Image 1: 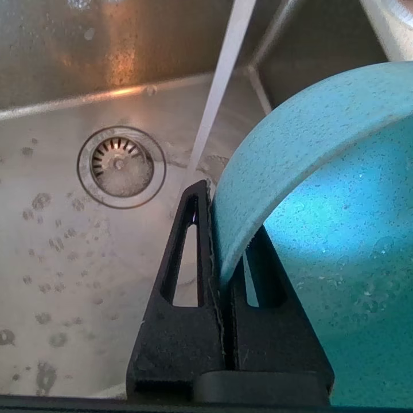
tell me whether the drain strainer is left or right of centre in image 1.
left
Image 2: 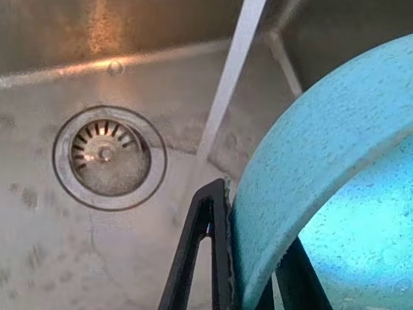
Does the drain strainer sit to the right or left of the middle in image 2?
left
